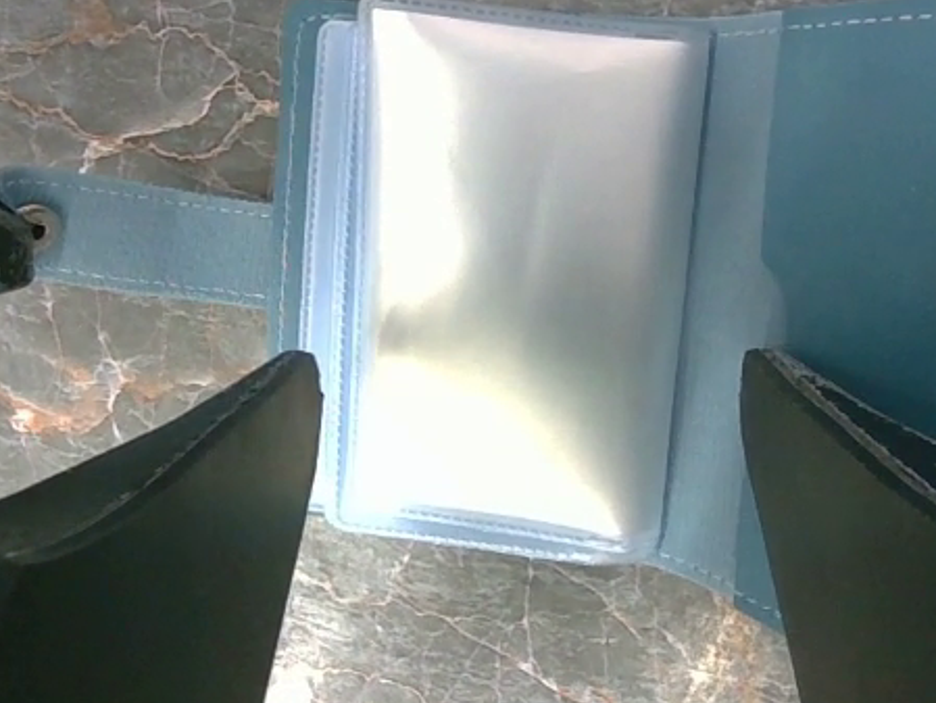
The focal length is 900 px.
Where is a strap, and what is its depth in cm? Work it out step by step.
Pixel: (140, 240)
Edges: (125, 291), (142, 184)
Span in the image = √((142 - 125)² + (291 - 184)²) = 108 px
Actual span ≈ 2.2 cm
Distance = focal length × actual span / span in the image = 900 × 2.2 / 108 = 18.3 cm
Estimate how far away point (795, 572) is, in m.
0.121
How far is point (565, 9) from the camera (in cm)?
17.1
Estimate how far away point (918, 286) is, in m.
0.121
